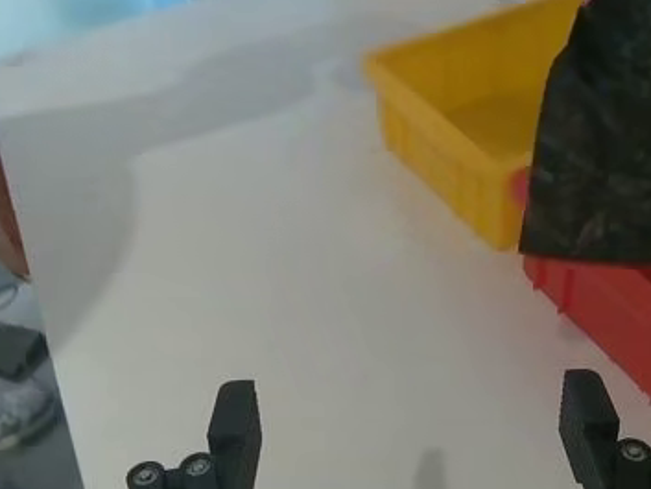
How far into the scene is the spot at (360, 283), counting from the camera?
0.457 meters

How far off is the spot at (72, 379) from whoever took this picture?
0.432 meters

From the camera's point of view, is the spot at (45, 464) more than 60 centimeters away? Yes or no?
Yes

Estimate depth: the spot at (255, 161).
0.571 meters

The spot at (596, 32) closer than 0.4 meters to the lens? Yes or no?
Yes

